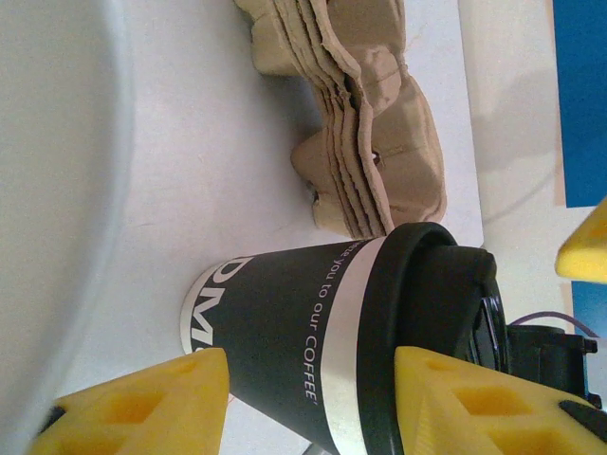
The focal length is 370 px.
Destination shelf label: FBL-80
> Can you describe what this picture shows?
A black paper coffee cup with a black lid stands between yellow gripper fingers on a white surface, next to a stack of brown molded cardboard carriers.
> Tell me how far into the scene the point at (x=508, y=201) sits, measured from the camera.
From the viewpoint of this photo, the point at (x=508, y=201) is 658 mm away.
> Estimate how far from the lens the point at (x=151, y=378) is.
The point at (x=151, y=378) is at a depth of 74 mm.
> Guess how far the takeout coffee near (x=303, y=322) is from the lens.
The depth at the takeout coffee near (x=303, y=322) is 119 mm.
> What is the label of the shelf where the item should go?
FBL-80
